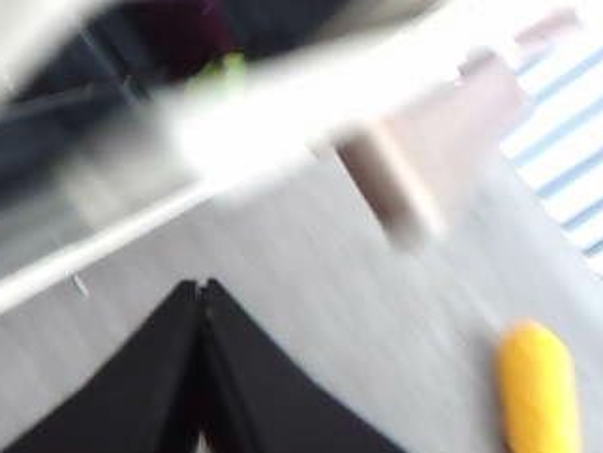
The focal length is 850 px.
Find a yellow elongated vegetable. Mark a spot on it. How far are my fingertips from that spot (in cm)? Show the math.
Where the fingertips would meet: at (205, 341), depth ≈ 12.3 cm
Yellow elongated vegetable: at (536, 384), depth ≈ 54.2 cm
Forward = object depth − fingertip depth = 54.2 − 12.3 = 41.9 cm
Right of the fingertips ≈ 21.3 cm
Down from the fingertips ≈ 12.7 cm
Total distance = √(forward² + right² + down²) = √(41.9² + 21.3² + 12.7²) = 48.7 cm
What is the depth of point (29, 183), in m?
0.21
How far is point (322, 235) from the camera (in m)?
0.54
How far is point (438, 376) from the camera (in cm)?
53.1
